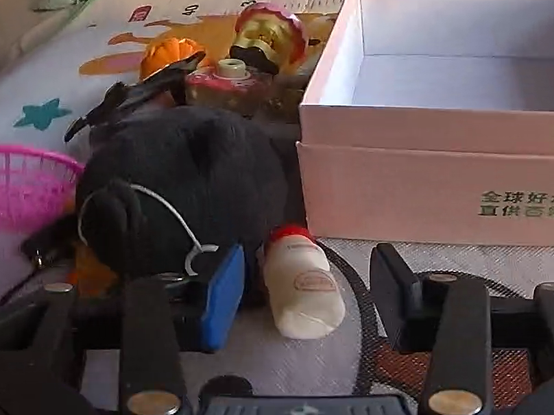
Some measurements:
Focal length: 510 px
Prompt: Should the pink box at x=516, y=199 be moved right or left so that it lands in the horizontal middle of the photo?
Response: Left

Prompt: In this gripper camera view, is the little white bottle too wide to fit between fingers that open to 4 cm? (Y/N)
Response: N

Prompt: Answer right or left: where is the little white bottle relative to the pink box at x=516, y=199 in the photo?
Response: Left

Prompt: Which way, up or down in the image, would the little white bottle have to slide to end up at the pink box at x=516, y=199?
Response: Up

